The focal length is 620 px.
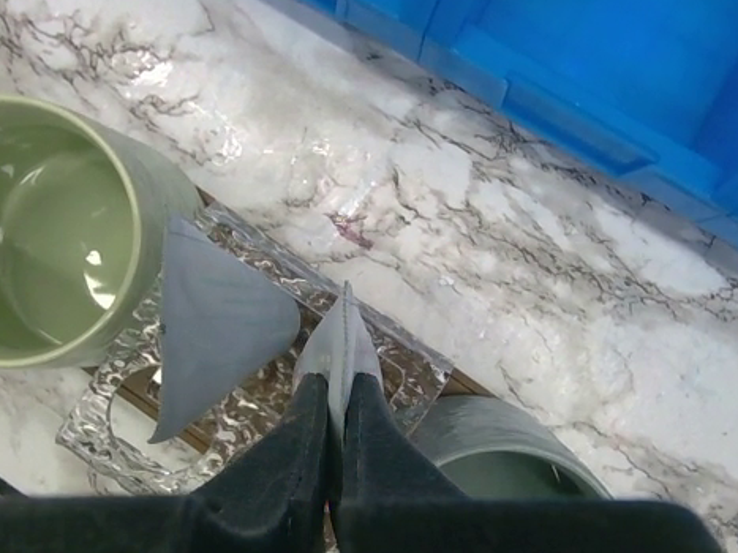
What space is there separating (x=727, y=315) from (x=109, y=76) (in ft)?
1.12

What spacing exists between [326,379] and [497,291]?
191 millimetres

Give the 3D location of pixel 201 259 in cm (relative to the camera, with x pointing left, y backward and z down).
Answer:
(3.8, -14.2, -0.4)

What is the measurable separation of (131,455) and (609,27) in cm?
30.0

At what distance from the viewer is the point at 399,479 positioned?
0.08m

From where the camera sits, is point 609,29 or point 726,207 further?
point 609,29

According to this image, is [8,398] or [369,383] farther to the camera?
[8,398]

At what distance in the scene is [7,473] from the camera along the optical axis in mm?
310

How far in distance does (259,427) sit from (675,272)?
0.23 meters

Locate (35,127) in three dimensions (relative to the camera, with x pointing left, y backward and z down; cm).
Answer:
(12.2, -22.9, -5.5)

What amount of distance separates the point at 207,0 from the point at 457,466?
263 mm

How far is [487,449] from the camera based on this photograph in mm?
199

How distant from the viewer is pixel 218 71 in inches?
12.68

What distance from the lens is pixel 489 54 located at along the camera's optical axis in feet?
0.88

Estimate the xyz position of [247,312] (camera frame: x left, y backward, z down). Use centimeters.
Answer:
(3.3, -16.7, 1.0)

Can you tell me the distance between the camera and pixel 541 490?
10.59 inches

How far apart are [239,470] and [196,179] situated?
9.94 inches

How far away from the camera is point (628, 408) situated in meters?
0.31

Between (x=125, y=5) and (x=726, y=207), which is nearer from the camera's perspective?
(x=726, y=207)

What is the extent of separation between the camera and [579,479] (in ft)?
0.67

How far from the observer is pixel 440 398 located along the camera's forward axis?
28.0 centimetres

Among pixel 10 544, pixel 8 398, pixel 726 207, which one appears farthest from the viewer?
pixel 8 398

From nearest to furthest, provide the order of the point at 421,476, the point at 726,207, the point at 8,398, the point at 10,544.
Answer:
the point at 10,544, the point at 421,476, the point at 726,207, the point at 8,398
